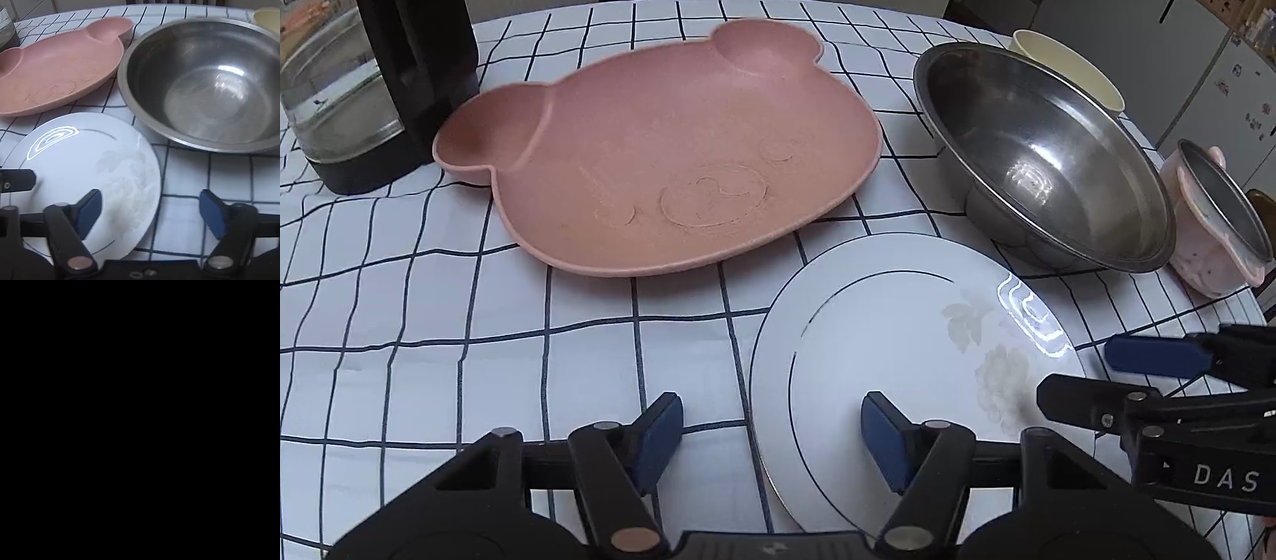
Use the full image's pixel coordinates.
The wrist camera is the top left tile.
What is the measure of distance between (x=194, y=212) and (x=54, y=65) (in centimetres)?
27.4

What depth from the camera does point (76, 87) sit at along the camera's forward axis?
0.285 m

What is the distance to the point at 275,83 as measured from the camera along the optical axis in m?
0.222

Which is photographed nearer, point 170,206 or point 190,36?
point 170,206

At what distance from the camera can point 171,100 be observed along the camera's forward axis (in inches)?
9.86

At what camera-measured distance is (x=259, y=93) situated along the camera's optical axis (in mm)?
238

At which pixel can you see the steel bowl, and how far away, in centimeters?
(220, 84), 25.7 centimeters

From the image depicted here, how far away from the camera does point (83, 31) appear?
12.76 inches

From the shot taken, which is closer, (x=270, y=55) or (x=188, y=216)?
(x=188, y=216)

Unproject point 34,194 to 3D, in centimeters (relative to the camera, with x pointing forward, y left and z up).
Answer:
(20.4, 10.0, -5.1)

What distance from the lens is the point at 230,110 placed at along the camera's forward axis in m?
0.234

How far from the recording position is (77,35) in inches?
12.78

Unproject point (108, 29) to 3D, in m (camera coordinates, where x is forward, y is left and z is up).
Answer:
(0.329, 0.048, 0.166)

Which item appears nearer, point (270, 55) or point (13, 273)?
point (13, 273)

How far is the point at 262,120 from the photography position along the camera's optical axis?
21.8cm

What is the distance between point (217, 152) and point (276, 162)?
0.280 ft

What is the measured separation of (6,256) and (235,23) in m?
0.295

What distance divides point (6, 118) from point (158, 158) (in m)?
0.203
